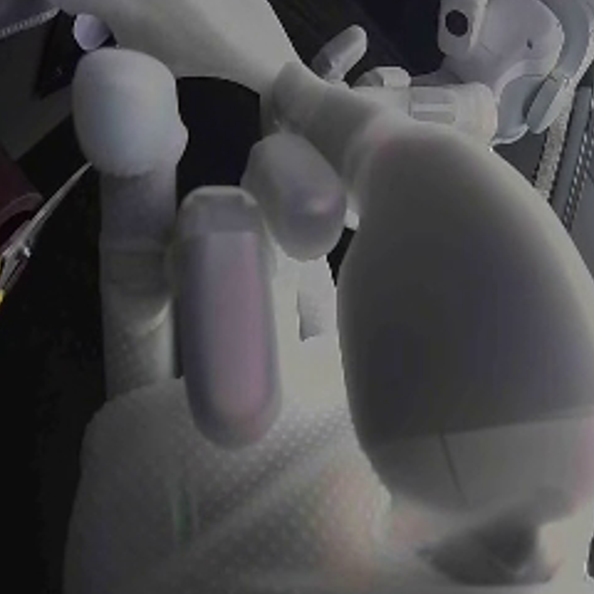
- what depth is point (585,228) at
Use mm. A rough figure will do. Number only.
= 1324
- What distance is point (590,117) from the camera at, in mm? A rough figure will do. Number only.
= 447
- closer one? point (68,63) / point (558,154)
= point (68,63)
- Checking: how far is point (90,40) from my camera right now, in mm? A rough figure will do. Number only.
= 263
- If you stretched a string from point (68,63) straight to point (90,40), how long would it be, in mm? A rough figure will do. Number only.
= 31
